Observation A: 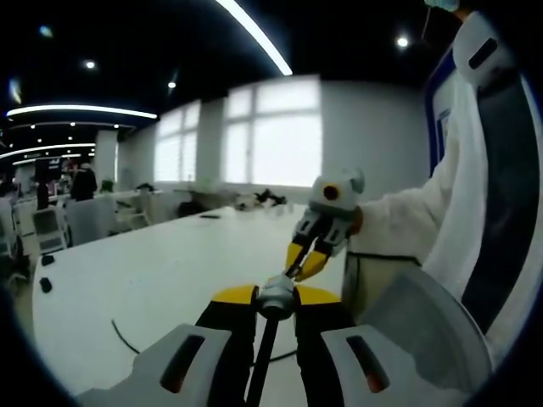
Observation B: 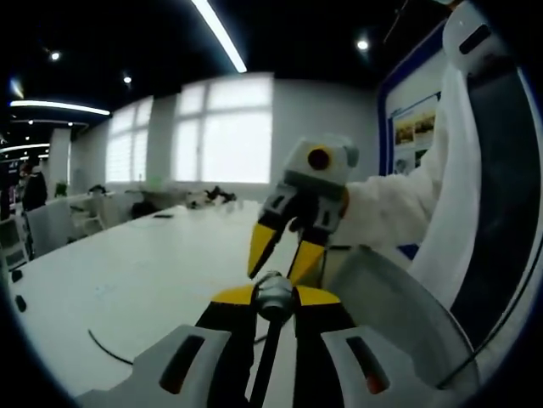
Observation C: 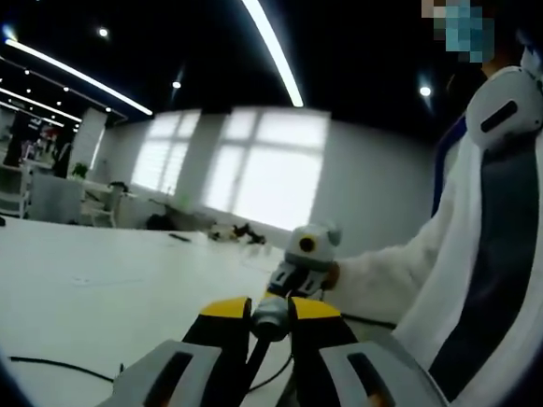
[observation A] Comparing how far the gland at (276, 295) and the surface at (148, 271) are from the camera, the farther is the surface at (148, 271).
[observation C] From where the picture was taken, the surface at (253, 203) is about 2.70m away.
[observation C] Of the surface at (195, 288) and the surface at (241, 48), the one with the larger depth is the surface at (241, 48).
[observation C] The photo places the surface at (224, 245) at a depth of 1.59m.
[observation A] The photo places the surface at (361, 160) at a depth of 2.14m.
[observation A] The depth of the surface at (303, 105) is 2.28m.
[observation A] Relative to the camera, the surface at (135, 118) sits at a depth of 3.29m.
